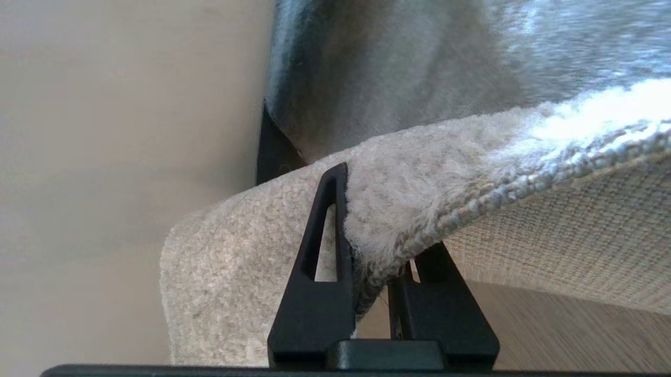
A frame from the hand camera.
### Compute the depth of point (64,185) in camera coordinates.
25.2 cm

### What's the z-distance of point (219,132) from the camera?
30.6 cm

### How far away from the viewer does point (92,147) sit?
24.6 cm

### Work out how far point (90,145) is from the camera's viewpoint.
24.4 cm

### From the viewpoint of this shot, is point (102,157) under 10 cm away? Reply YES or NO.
NO

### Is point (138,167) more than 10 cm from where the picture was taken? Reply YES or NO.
YES

